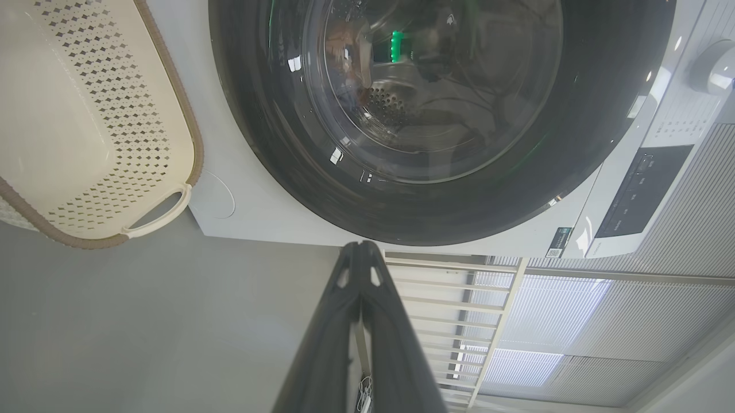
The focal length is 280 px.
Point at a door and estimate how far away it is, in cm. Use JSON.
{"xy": [275, 149], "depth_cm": 35.8}
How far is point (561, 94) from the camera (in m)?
0.304
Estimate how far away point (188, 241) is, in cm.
53.2
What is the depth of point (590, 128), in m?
0.296
